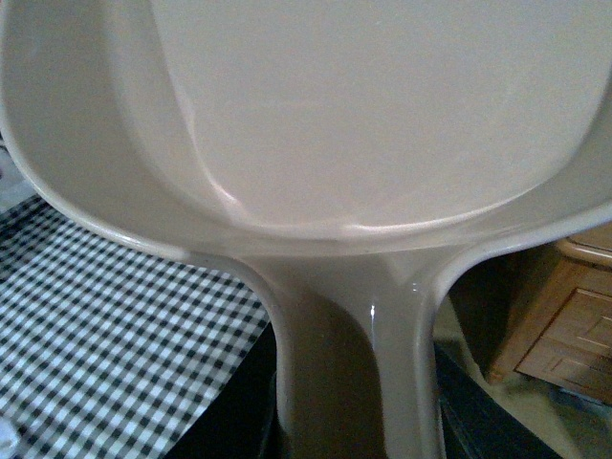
Compare the depth of pixel (101,347) and pixel (362,138). Which is farther?

Pixel (101,347), it's more distant.

What distance separates the pale pink dustpan near (364,144) from pixel (371,124)? Report lengths in inches.

I'd say 0.3 inches.

Q: distance between pixel (228,368) and pixel (133,352)? Report lengths in inches.

Somewhere around 4.8 inches.

Which is closer to the camera if you compare the pale pink dustpan near (364,144) and pixel (228,368)?

It looks like the pale pink dustpan near (364,144) is nearer.

